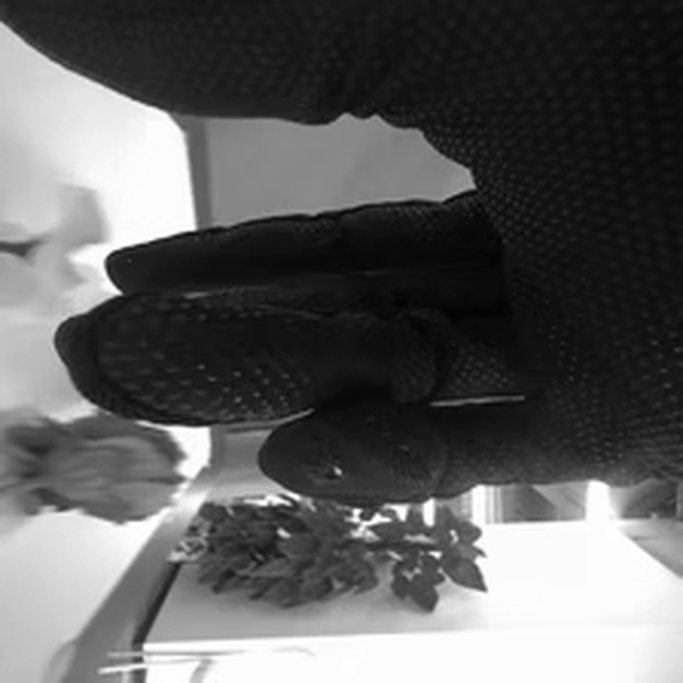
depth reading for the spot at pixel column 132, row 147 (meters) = 0.209
